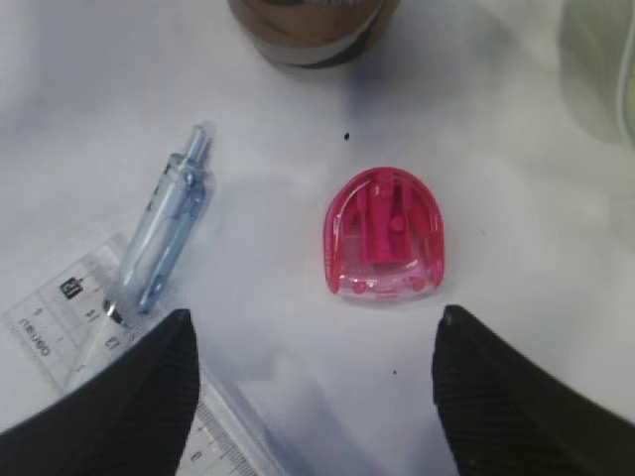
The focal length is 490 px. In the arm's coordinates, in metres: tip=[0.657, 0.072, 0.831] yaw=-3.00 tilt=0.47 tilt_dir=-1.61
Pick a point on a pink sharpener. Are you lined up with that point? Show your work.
Pink sharpener: pixel (384, 248)
Where the gripper would land: (301, 299)
Offset right in the picture ≈ 0.025 m
Offset up in the picture ≈ 0.018 m
Picture right, in the arm's axes = (cos(yaw), sin(yaw)) = (cos(-3.00), sin(-3.00)) = (-0.990, -0.141)
Picture up, in the arm's axes = (-sin(yaw), cos(yaw)) = (0.141, -0.990)
Move = offset right · picture right + offset up · picture up = 0.025 · (-0.990, -0.141) + 0.018 · (0.141, -0.990) = (-0.022, -0.021) m
New position = tip + move = (0.657, 0.072) + (-0.022, -0.021) = (0.635, 0.051) m
Distance to move = √((-0.022)² + (-0.021)²) = 0.030 m
Lined up (within 0.02 m)? 0.030 ≥ 0.02, so no
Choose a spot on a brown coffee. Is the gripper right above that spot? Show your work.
Brown coffee: pixel (310, 34)
Where the gripper would land: (301, 299)
Offset right in the picture ≈ 0.001 m
Offset up in the picture ≈ 0.080 m
Picture right, in the arm's axes = (cos(yaw), sin(yaw)) = (cos(-3.00), sin(-3.00)) = (-0.990, -0.141)
Picture up, in the arm's axes = (-sin(yaw), cos(yaw)) = (0.141, -0.990)
Move = offset right · picture right + offset up · picture up = 0.001 · (-0.990, -0.141) + 0.080 · (0.141, -0.990) = (0.010, -0.079) m
New position = tip + move = (0.657, 0.072) + (0.010, -0.079) = (0.667, -0.007) m
Distance to move = √(0.010² + (-0.079)²) = 0.080 m
Lined up (within 0.02 m)? 0.080 ≥ 0.02, so no
